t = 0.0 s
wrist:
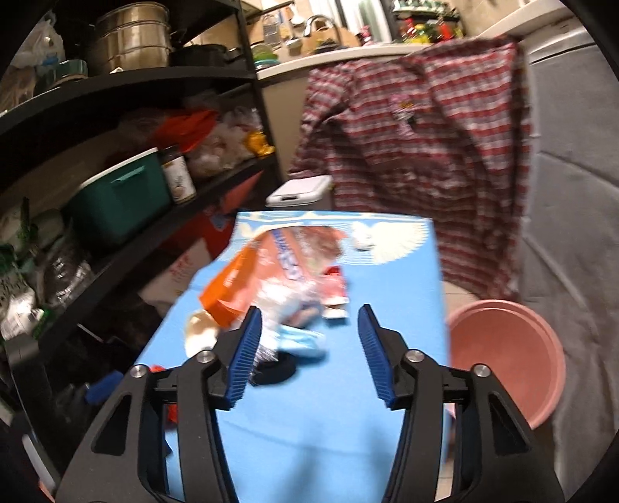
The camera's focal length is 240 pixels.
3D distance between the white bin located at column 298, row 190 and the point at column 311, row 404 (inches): 27.3
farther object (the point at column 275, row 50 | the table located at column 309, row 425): point at column 275, row 50
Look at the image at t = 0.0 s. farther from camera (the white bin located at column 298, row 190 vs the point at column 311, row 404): white bin located at column 298, row 190
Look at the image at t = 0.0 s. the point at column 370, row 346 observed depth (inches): 3.6
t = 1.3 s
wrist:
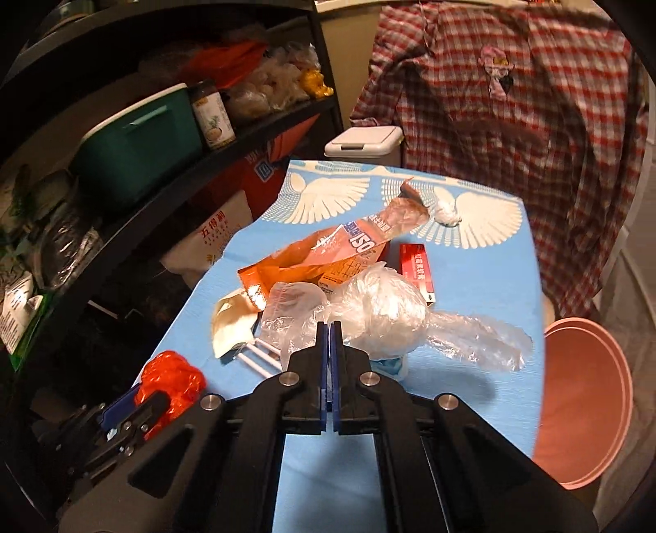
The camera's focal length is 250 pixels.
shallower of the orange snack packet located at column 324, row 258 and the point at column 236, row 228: orange snack packet located at column 324, row 258
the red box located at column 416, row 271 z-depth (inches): 11.0
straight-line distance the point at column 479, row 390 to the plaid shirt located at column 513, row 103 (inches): 25.0
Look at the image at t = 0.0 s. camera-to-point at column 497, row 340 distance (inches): 13.3
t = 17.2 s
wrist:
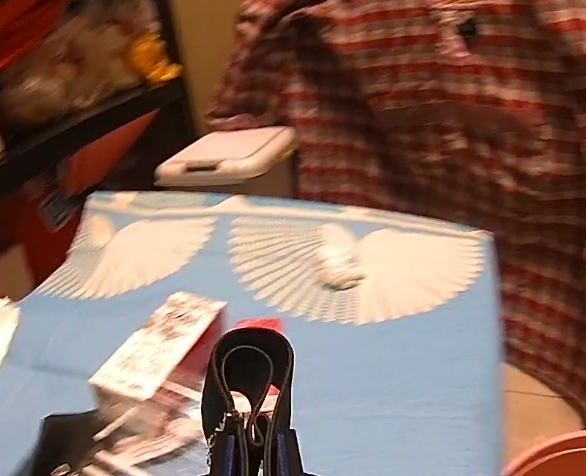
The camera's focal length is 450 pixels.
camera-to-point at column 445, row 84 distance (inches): 25.9
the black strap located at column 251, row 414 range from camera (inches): 4.8
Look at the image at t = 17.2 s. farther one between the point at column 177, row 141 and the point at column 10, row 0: point at column 177, row 141
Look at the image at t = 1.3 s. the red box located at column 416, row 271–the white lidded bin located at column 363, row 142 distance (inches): 19.4
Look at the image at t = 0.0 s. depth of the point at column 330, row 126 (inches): 30.0
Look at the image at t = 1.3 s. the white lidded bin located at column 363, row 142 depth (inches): 24.6
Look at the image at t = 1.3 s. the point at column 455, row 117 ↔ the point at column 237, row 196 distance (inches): 24.9
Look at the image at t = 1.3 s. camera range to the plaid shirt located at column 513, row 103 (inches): 15.1
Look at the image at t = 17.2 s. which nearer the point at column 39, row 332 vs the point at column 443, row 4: point at column 39, row 332
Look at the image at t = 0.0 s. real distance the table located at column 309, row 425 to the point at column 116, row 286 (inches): 21.5
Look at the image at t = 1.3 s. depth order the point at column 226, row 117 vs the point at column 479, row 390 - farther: point at column 226, row 117
